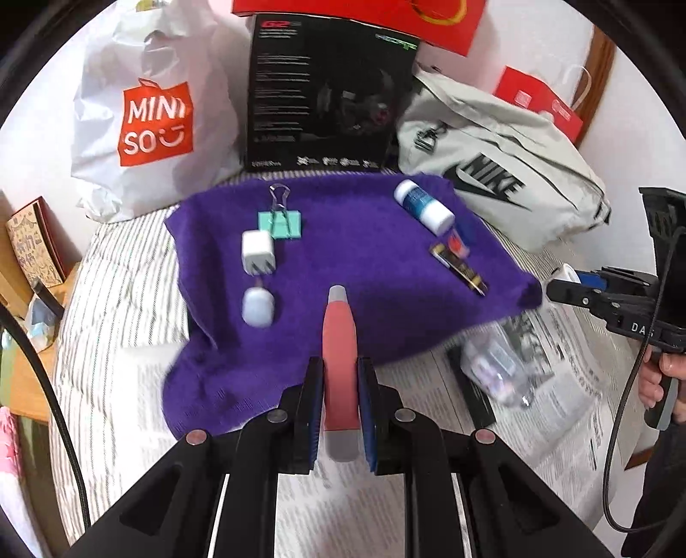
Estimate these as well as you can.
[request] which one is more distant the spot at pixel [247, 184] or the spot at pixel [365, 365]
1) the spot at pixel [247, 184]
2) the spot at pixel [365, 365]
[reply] 1) the spot at pixel [247, 184]
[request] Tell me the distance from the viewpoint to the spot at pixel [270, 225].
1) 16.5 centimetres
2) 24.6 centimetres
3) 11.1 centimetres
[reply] 2) 24.6 centimetres
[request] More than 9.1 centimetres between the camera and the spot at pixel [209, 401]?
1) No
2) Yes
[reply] 2) Yes
